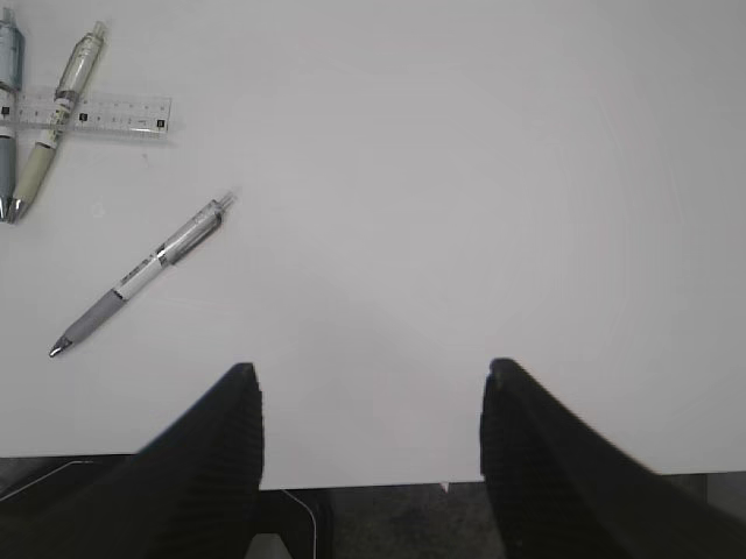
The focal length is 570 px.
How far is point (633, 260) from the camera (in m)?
0.40
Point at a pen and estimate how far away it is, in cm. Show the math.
Location: (208, 220)
Edge pixels: (52, 356), (234, 197)
Span in the image = sqrt((234 - 52)**2 + (356 - 197)**2) = 242 px
True span ~ 15.0 cm
Depth = focal length * true span / span in the image = 570 * 15.0 / 242 = 35.3 cm
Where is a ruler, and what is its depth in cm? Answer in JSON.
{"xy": [101, 113], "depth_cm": 38.4}
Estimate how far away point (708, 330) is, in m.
0.39
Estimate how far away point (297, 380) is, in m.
0.37
